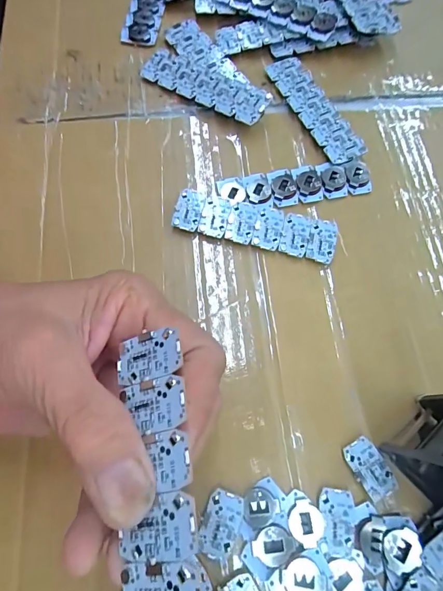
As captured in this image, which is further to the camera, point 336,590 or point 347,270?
point 347,270

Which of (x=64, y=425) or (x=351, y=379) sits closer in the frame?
(x=64, y=425)

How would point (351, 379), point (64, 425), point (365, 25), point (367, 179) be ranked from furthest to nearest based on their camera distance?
point (365, 25)
point (367, 179)
point (351, 379)
point (64, 425)

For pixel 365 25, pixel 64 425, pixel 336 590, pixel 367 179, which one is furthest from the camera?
pixel 365 25

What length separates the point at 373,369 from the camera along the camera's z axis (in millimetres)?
229

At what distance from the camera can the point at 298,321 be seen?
9.22 inches

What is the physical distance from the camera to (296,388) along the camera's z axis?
0.222m

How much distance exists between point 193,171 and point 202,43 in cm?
12.5

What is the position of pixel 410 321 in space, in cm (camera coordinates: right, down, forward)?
(12.0, 1.7, 23.8)

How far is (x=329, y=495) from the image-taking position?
194mm

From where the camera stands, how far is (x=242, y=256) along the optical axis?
0.805 feet

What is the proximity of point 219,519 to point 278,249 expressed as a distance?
15.8 centimetres

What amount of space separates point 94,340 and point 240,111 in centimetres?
21.0

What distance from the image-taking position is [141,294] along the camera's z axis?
157 millimetres

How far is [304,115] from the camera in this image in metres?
0.283

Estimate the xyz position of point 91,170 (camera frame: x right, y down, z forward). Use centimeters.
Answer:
(-9.5, -9.1, 27.4)

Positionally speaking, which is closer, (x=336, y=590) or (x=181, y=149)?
(x=336, y=590)

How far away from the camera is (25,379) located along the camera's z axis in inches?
4.58

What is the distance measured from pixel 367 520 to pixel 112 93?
1.102 feet

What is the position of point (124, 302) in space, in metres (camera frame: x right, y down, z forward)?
(-0.039, 0.003, 0.154)

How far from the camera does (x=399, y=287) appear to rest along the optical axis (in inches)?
9.64

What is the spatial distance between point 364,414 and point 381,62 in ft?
0.964

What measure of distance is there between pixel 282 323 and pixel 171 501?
0.446 feet
